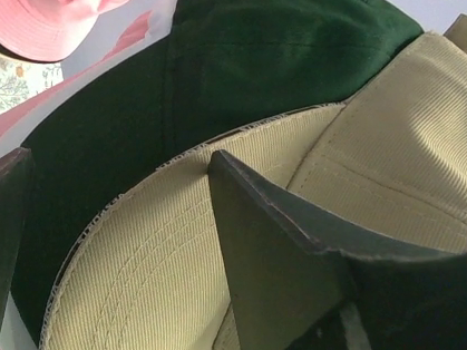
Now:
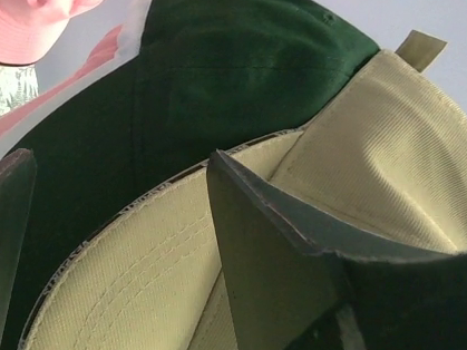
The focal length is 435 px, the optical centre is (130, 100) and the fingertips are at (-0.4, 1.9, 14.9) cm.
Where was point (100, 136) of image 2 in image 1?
[130, 112]
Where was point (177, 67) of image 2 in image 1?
[210, 43]
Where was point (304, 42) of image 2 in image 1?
[343, 20]
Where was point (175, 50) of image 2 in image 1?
[208, 27]
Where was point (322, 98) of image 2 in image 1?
[363, 75]
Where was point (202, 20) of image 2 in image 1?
out of view
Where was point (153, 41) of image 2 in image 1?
[185, 20]
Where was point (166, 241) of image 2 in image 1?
[184, 213]
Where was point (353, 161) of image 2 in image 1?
[399, 135]
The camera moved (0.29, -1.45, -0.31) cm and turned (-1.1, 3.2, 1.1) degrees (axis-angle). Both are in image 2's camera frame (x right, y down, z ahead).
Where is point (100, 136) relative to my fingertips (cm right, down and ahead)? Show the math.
In image 1: (130, 112)
Lens distortion: small
With the camera's turn undone = (130, 112) rotated by (1.1, -3.2, -1.1) degrees = (106, 104)
Disparity in y = 104 − 136 = -32 px
Pixels from centre = 104 − 100 = 4 px
Depth = (focal length × move down − pixels from centre × move ahead) / disparity = (435 × (-1.45) − 4 × (-0.31)) / (-32) = (-630.75 − (-1.24)) / (-32) = -629.51 / (-32) = 19.7 cm
Right of the camera = (x − centre x) × depth / focal length = (100 − 130) × 19.7 / 435 = -1.4 cm
Down from the camera = (y − centre y) × depth / focal length = (136 − 100) × 19.7 / 435 = 1.6 cm
Offset = (right, down, depth) − fingertips = (-1.4, 1.6, 19.7) − (-0.4, 1.9, 14.9) = (-1.0, -0.3, 4.8) cm
Would the fingertips close on that exact spot? no
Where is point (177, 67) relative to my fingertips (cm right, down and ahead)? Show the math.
In image 1: (210, 43)
Lens distortion: small
With the camera's turn undone = (210, 43) rotated by (1.1, -3.2, -1.1) degrees = (184, 34)
Disparity in y = 34 − 67 = -33 px
Pixels from centre = 34 − 100 = -66 px
Depth = (focal length × move down − pixels from centre × move ahead) / disparity = (435 × (-1.45) − (-66) × (-0.31)) / (-33) = (-630.75 − 20.46) / (-33) = -651.21 / (-33) = 19.7 cm
Right of the camera = (x − centre x) × depth / focal length = (177 − 130) × 19.7 / 435 = 2.1 cm
Down from the camera = (y − centre y) × depth / focal length = (67 − 100) × 19.7 / 435 = -1.5 cm
Offset = (right, down, depth) − fingertips = (2.1, -1.5, 19.7) − (-0.4, 1.9, 14.9) = (2.5, -3.4, 4.8) cm
Would the fingertips close on that exact spot? no
